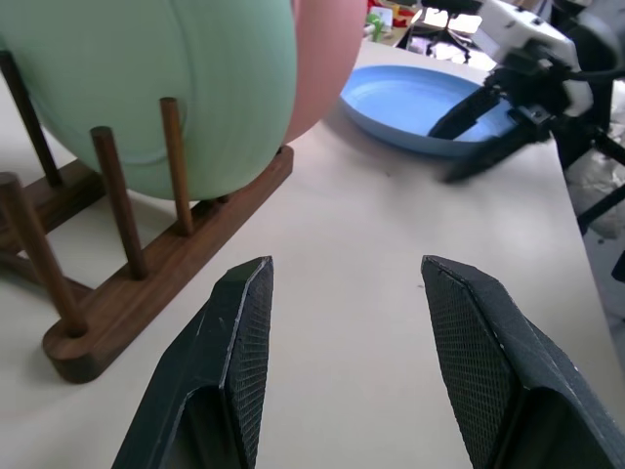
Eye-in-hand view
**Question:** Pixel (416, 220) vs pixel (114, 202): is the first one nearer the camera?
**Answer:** No.

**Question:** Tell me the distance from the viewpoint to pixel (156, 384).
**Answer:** 2.5 inches.

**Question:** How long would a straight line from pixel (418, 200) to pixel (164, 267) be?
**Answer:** 7.5 inches.

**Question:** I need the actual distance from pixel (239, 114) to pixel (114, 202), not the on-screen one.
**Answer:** 2.5 inches.

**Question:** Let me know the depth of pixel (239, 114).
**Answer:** 6.6 inches.

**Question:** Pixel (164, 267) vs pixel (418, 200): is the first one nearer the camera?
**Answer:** Yes.

